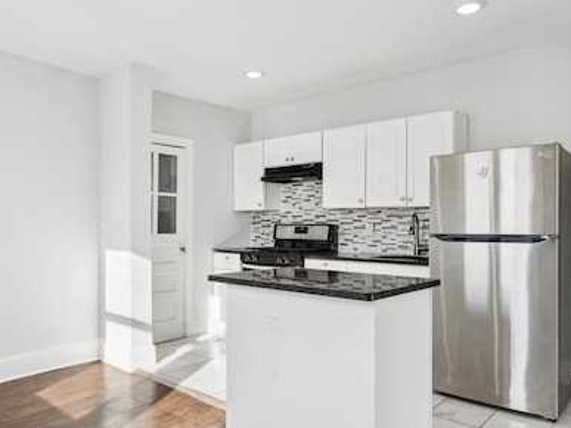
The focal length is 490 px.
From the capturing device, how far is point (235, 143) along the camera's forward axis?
551 cm

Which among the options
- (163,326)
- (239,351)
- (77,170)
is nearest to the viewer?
(239,351)

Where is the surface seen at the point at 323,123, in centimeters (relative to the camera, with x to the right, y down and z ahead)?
(36, -90, 501)

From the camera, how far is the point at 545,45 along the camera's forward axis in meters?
3.78

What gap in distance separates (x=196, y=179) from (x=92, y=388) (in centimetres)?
236

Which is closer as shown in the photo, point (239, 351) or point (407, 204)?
point (239, 351)

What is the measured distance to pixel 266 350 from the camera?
242 cm

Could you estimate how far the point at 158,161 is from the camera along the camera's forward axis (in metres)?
4.70

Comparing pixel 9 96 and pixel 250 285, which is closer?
pixel 250 285

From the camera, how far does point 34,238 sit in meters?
3.69

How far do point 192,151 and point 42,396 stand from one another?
2.70m

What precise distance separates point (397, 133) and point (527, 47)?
3.51 feet

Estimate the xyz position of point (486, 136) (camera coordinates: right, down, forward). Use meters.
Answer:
(1.55, -0.60, 4.05)

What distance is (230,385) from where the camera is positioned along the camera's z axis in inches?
101

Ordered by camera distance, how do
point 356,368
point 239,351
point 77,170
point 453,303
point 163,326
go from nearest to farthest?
point 356,368, point 239,351, point 453,303, point 77,170, point 163,326

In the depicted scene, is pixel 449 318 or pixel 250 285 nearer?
pixel 250 285

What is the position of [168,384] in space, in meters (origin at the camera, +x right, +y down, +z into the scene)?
(-0.85, 1.24, 3.50)

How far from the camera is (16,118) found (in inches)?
142

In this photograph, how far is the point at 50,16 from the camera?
9.76 ft

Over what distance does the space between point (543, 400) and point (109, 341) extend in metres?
3.13

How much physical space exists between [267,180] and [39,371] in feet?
8.99

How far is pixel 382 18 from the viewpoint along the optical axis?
10.6 ft

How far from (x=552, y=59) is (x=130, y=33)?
2.98 metres
